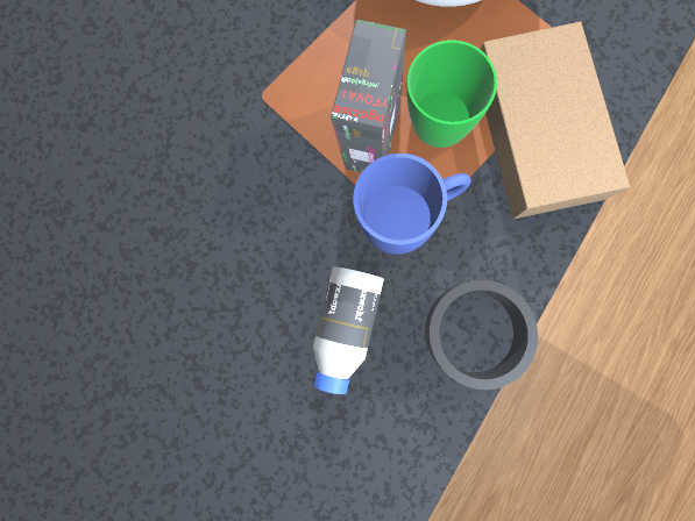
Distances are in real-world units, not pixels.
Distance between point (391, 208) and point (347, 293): 0.102 meters
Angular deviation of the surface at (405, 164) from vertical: 1°
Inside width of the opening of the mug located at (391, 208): 0.069 meters
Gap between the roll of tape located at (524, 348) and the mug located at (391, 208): 0.048 meters
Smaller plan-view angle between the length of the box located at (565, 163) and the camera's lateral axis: 79°
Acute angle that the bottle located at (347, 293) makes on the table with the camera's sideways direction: 76°
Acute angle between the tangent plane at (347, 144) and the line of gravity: 0°
